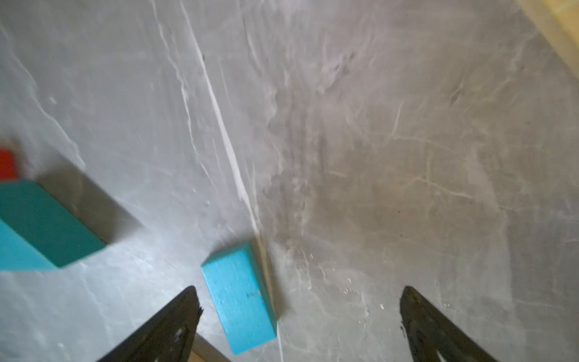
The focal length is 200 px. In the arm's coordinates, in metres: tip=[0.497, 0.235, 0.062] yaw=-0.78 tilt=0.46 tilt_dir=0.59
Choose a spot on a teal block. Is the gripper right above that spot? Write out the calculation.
Teal block: pixel (240, 298)
Going straight down, the gripper lands at: (285, 254)
Gap right in the image ≈ -0.030 m
Gap up in the image ≈ -0.020 m
Image right, in the arm's axes = (cos(yaw), sin(yaw)) = (cos(-0.78), sin(-0.78)) = (0.711, -0.703)
Image up, in the arm's axes = (-sin(yaw), cos(yaw)) = (0.703, 0.711)
Move = gap right × image right + gap up × image up = -0.030 × (0.711, -0.703) + (-0.020) × (0.703, 0.711) = (-0.035, 0.007) m
Target = tip + move = (0.497, 0.235) + (-0.035, 0.007) = (0.462, 0.242) m
Distance to move = √((-0.035)² + 0.007²) = 0.036 m
Lined up (within 0.02 m)? 0.036 ≥ 0.02, so no
